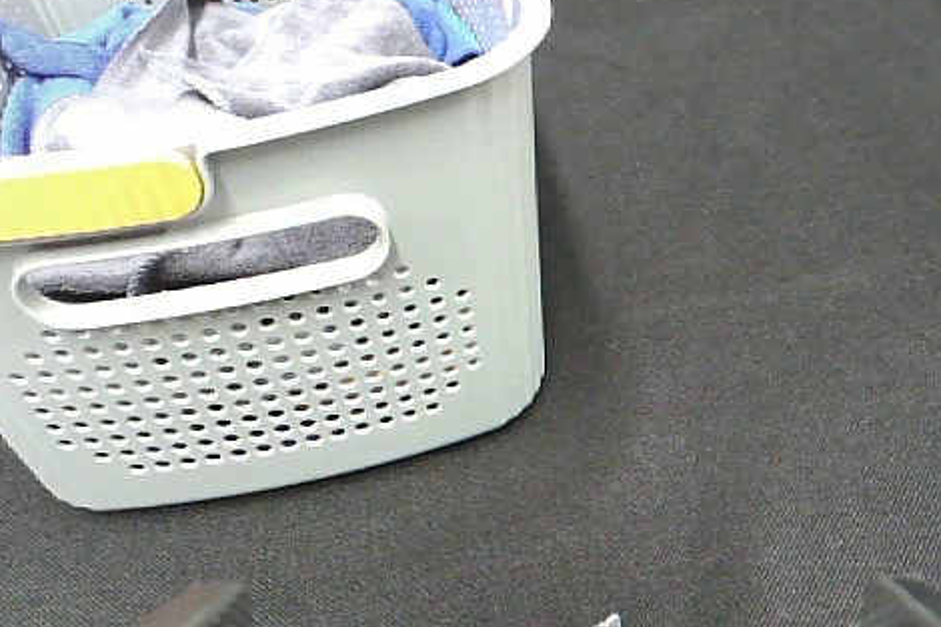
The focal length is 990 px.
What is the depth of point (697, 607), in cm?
39.5
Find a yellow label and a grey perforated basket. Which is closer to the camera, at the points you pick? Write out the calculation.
Yellow label: at (57, 199), depth ≈ 29.1 cm
Grey perforated basket: at (279, 355), depth ≈ 37.4 cm
Compare the depths: 29.1 < 37.4
Closer to the camera: yellow label
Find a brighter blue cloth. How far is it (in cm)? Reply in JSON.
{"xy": [57, 65], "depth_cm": 51.6}
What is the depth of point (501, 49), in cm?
31.1
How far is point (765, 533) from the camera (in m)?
0.42
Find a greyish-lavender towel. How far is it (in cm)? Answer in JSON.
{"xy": [287, 45], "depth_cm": 51.2}
